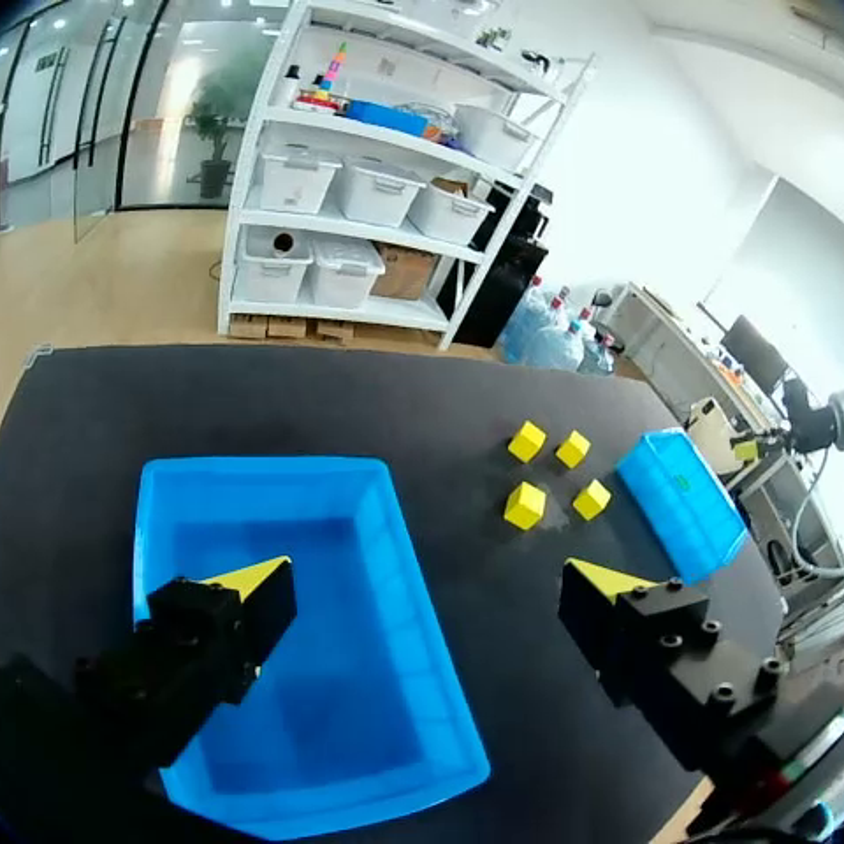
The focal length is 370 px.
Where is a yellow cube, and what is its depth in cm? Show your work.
Position in the image: (524, 509)
Edges: (515, 525), (534, 487)
Size in the image = sqrt((534 - 515)**2 + (525 - 487)**2) = 42 px
True size ~ 4.2 cm
Depth = focal length * true size / size in the image = 370 * 4.2 / 42 = 37.0 cm
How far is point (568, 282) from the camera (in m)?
2.455
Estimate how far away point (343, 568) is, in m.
0.263
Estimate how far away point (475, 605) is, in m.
0.283
